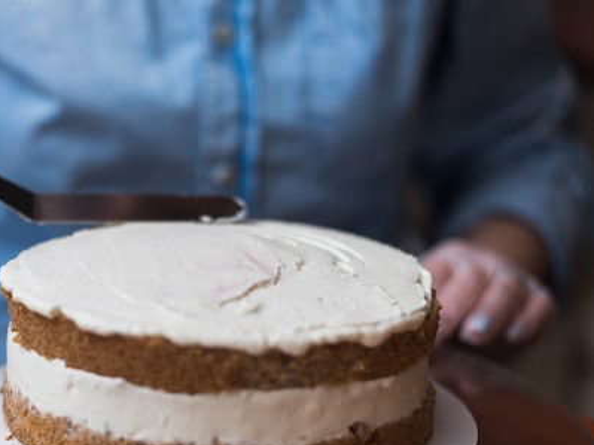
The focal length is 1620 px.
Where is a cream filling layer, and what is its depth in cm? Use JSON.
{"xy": [212, 408], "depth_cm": 63.9}
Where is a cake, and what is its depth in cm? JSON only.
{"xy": [219, 357], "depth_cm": 62.8}
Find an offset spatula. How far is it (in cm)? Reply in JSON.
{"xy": [17, 194], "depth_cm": 76.6}
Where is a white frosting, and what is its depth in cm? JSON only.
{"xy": [225, 285], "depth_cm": 66.5}
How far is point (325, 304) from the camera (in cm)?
65.6
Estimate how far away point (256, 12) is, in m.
0.945
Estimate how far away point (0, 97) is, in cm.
96.1
